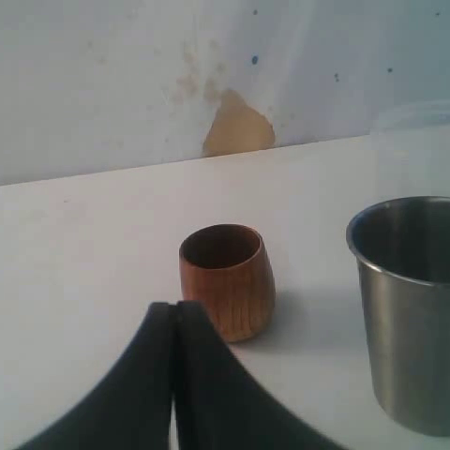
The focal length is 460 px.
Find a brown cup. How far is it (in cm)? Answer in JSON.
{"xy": [228, 279], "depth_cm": 32.2}
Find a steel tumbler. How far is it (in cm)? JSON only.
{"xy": [417, 309], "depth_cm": 22.2}
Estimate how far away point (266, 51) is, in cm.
64.7
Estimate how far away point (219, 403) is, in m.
0.072
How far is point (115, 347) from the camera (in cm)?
38.0
